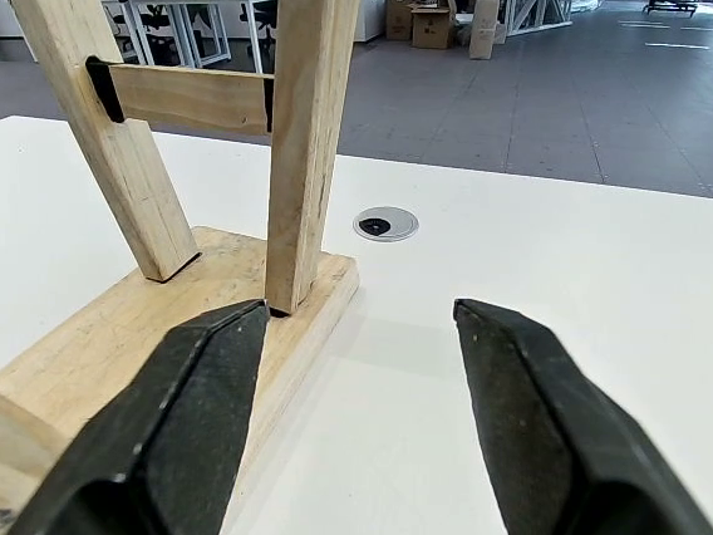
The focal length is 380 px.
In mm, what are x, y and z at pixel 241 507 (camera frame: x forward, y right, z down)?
(165, -51, 107)

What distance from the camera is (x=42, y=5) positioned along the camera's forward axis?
16.2 cm

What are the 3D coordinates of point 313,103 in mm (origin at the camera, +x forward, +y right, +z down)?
(153, -17, -64)

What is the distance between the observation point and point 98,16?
184mm

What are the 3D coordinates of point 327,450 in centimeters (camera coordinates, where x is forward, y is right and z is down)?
(18.4, -1.5, 9.0)

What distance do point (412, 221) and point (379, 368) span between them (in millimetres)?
164

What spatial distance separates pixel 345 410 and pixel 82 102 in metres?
0.198

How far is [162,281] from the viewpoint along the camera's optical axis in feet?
0.826

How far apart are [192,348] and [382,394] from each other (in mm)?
155

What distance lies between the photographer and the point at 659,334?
0.231 metres

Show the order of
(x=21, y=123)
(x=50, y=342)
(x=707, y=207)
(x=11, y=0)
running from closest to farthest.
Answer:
(x=11, y=0), (x=50, y=342), (x=707, y=207), (x=21, y=123)

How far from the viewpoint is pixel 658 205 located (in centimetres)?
34.6

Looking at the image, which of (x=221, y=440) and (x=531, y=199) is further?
(x=531, y=199)

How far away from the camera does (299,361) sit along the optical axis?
8.30 inches

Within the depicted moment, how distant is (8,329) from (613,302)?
0.407 metres

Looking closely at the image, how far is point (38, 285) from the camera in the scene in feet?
0.966

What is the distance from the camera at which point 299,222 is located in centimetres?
18.5

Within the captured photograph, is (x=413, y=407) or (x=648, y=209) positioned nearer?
(x=413, y=407)

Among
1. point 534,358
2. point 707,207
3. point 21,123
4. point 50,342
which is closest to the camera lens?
point 534,358

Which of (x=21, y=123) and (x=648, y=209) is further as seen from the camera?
(x=21, y=123)

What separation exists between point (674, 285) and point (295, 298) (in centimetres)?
26.4

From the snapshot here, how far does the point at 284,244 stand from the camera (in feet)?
0.636

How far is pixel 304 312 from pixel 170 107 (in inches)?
4.81
